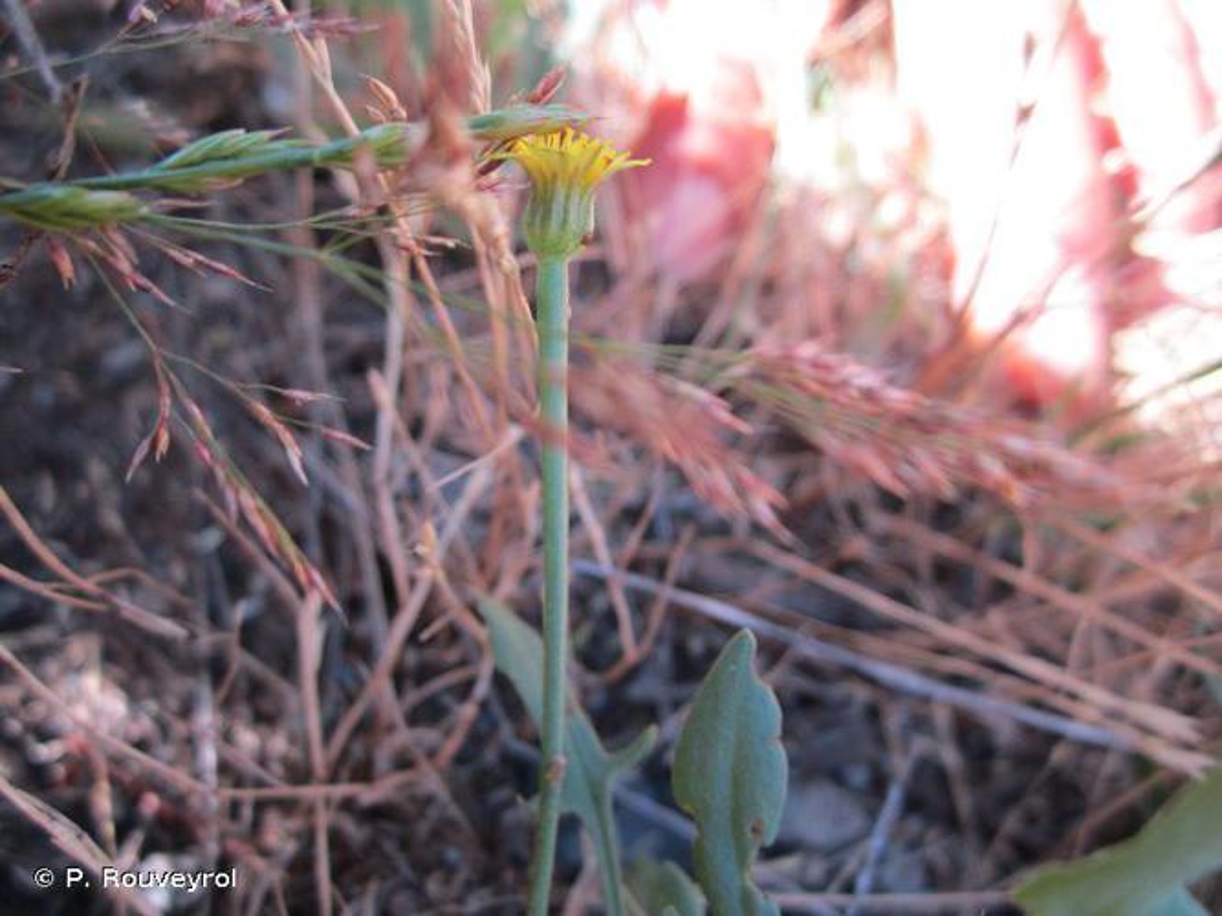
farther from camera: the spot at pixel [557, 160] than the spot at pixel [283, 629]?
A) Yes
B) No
B)

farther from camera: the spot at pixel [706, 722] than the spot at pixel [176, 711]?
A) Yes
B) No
B)

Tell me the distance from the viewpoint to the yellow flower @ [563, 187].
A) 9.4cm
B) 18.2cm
B)

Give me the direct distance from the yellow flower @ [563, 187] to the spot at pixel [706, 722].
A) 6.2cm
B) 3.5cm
A)

